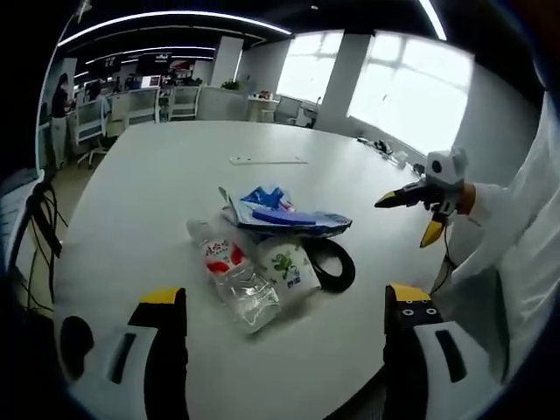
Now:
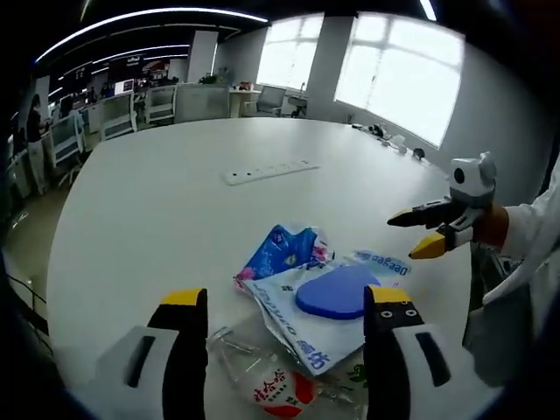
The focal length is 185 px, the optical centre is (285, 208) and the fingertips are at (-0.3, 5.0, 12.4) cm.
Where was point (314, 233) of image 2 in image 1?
[281, 191]
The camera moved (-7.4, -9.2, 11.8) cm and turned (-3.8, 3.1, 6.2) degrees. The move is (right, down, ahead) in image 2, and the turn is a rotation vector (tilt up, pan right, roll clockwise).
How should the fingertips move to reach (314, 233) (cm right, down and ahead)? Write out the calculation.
Same point in image 1: (281, 191)
Lens distortion: small
Without the rotation = (281, 191) rotated by (3.8, -3.1, -6.2) degrees = (268, 180)
Disparity in y = 180 − 233 = -53 px
Pixels from centre = 180 − 208 = -28 px
Depth = (focal length × move down − pixels from centre × move ahead) / disparity = (185 × (-9.2) − (-28) × 11.8) / (-53) = (-1702 − (-330.4)) / (-53) = -1371.6 / (-53) = 25.9 cm
Right of the camera = (x − centre x) × depth / focal length = (314 − 285) × 25.9 / 185 = 4.1 cm
Down from the camera = (y − centre y) × depth / focal length = (233 − 208) × 25.9 / 185 = 3.5 cm
Offset = (right, down, depth) − fingertips = (4.1, 3.5, 25.9) − (-0.3, 5.0, 12.4) = (4.4, -1.5, 13.5) cm
Between the fingers? no
